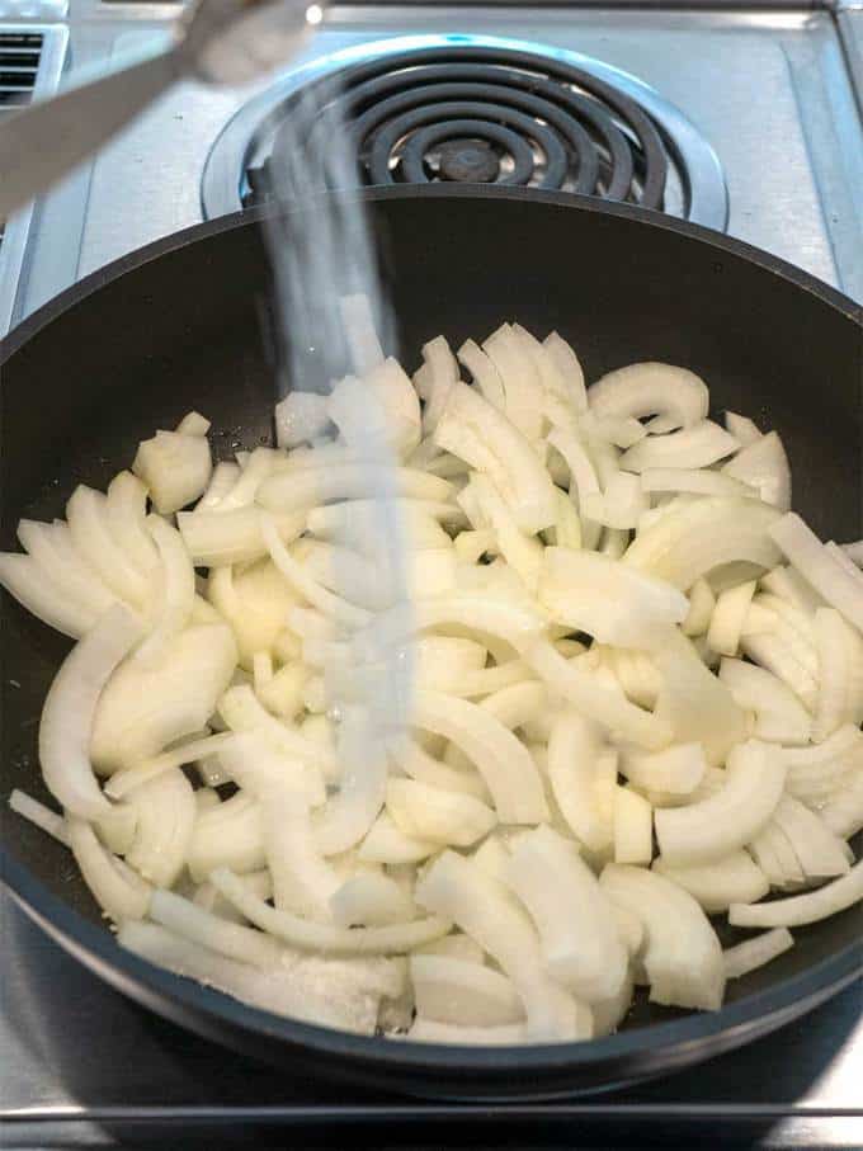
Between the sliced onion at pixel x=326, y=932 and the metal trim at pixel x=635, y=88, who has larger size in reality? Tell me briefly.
The metal trim is physically larger.
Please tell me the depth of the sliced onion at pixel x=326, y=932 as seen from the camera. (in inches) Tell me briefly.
It's about 20.3 inches away.
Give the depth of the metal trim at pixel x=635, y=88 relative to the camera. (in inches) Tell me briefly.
About 28.0 inches.
